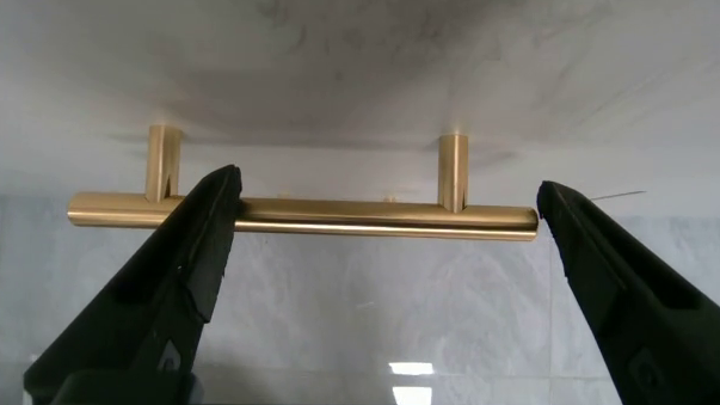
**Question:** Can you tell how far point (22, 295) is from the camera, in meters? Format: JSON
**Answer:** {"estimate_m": 0.497}

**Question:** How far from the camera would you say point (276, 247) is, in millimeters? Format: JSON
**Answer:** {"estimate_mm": 491}

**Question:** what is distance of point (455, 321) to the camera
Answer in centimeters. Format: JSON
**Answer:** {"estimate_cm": 49.6}

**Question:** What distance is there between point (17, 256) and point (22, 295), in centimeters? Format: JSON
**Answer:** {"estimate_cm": 5.0}

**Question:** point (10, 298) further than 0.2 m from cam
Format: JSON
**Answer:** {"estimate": true}

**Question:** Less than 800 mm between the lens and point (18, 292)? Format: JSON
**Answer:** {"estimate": true}

